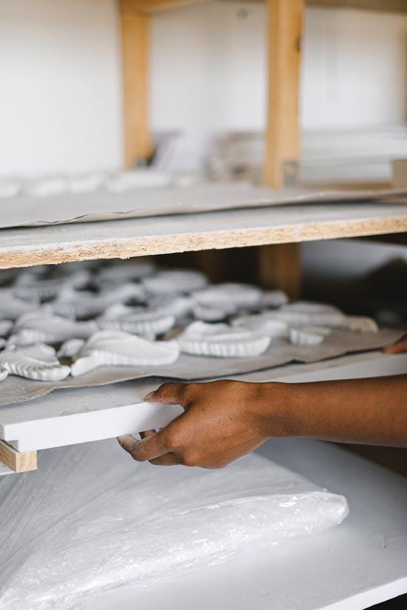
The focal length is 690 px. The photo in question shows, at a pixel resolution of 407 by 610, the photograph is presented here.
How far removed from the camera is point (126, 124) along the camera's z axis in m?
2.51

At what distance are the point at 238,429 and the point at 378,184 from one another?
110 centimetres

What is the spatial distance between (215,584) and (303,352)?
0.43m

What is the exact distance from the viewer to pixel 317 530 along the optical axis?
111cm

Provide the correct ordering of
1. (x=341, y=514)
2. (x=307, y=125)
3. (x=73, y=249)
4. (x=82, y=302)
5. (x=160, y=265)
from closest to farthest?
(x=73, y=249) → (x=341, y=514) → (x=82, y=302) → (x=160, y=265) → (x=307, y=125)

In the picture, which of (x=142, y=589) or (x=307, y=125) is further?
(x=307, y=125)

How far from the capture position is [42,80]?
2.32 meters

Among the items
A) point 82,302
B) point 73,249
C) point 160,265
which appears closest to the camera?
point 73,249

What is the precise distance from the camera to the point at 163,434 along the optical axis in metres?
0.93

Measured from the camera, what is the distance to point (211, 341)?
122 centimetres

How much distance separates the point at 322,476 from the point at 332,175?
1044 millimetres

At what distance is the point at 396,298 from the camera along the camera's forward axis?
1.62 meters

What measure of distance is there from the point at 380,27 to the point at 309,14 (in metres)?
0.35

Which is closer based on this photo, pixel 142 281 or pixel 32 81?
pixel 142 281

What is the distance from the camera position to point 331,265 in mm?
1796

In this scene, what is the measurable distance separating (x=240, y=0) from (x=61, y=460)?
1.92 meters

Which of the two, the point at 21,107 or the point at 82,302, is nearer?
the point at 82,302

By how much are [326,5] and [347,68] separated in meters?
0.61

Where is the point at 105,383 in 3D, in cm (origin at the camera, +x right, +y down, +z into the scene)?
(-15, 12, 104)

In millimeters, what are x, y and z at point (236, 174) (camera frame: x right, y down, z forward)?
(103, -408, 2168)

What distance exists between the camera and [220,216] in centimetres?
122

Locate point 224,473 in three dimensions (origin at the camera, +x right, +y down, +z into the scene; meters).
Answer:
(0.04, 0.29, 1.21)

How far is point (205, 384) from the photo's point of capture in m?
0.97
